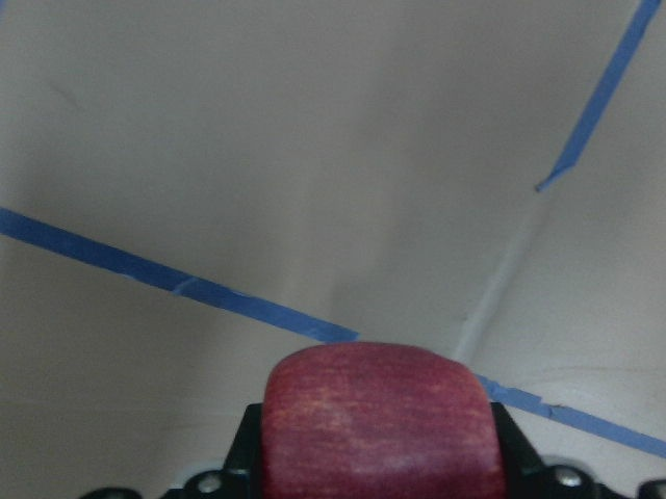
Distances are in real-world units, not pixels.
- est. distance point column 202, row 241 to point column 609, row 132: 18.6 centimetres
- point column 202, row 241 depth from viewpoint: 19.3 centimetres
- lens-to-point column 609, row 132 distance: 21.9 centimetres
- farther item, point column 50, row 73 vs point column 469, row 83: point column 469, row 83
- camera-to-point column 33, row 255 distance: 18.2 centimetres
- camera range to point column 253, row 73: 18.3 centimetres
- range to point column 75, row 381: 19.5 centimetres
